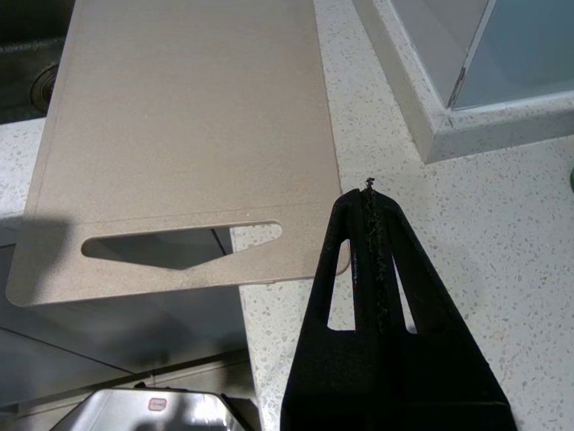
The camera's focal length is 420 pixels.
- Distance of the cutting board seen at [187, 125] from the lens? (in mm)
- The cutting board seen at [187, 125] is at a depth of 376 millimeters.
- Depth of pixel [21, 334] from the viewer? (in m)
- From where the picture was taken, pixel [21, 334] is about 0.647 meters away.
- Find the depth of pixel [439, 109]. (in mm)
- Measured from the camera, pixel [439, 109] is 316 millimeters away.
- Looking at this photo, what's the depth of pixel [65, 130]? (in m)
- The z-distance from the camera to pixel [65, 130] is 0.383 meters.
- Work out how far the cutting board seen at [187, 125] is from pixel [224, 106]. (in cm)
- The vector from the cutting board seen at [187, 125] to pixel [224, 106] has a length of 3.7 centimeters.
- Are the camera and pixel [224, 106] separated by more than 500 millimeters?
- no
